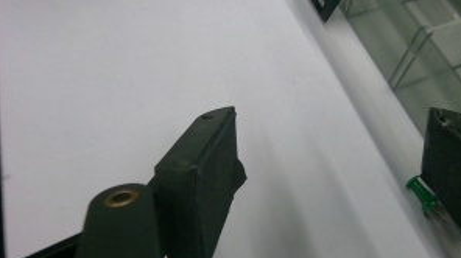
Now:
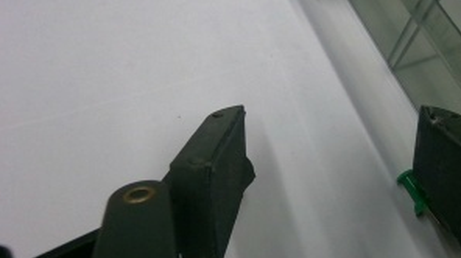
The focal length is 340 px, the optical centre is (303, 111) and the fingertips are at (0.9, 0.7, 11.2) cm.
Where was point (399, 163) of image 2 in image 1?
[403, 171]
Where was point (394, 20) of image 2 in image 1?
[393, 47]
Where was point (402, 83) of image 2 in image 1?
[402, 100]
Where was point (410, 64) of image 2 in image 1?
[408, 84]
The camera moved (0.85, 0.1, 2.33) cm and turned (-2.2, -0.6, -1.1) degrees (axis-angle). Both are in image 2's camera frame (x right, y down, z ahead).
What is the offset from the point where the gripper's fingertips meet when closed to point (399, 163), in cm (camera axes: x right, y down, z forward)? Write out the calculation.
In image 1: (403, 171)
Lens distortion: small
Without the rotation = (403, 171) rotated by (2.2, 0.6, 1.1) degrees = (405, 160)
Parallax in x = 405 - 399 = 6 px, too small to triangulate
Depth: about 12.0 cm
Right of the camera = (x - centre x) * depth / focal length = (399 - 303) * 12.0 / 340 = 3.4 cm
Down from the camera = (y - centre y) * depth / focal length = (163 - 111) * 12.0 / 340 = 1.8 cm
Offset = (right, down, depth) - fingertips = (3.4, 1.8, 12.0) - (0.9, 0.7, 11.2) = (2.5, 1.1, 0.8) cm
If I closed now, would that point be between the fingertips? maybe
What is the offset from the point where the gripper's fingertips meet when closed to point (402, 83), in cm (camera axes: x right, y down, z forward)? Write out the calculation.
In image 1: (402, 100)
Lens distortion: small
Without the rotation = (402, 100) rotated by (2.2, 0.6, 1.1) degrees = (406, 89)
Parallax in y = 89 - 83 = 6 px, too small to triangulate
Depth: about 13.3 cm
Right of the camera = (x - centre x) * depth / focal length = (402 - 303) * 13.3 / 340 = 3.9 cm
Down from the camera = (y - centre y) * depth / focal length = (83 - 111) * 13.3 / 340 = -1.1 cm
Offset = (right, down, depth) - fingertips = (3.9, -1.1, 13.3) - (0.9, 0.7, 11.2) = (3.0, -1.8, 2.1) cm
If I closed now, would that point be between the fingertips? no
